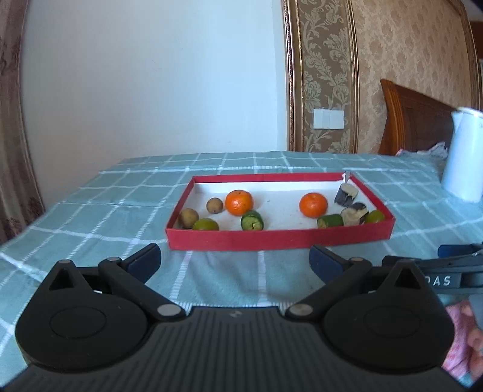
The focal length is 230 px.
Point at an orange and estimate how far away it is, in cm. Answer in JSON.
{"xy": [238, 202], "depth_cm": 33.8}
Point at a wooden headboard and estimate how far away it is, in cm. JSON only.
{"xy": [420, 121], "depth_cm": 102.1}
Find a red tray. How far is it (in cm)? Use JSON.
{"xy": [287, 230], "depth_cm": 25.5}
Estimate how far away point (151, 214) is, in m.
0.372
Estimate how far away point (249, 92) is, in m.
0.908
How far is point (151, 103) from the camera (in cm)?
83.8
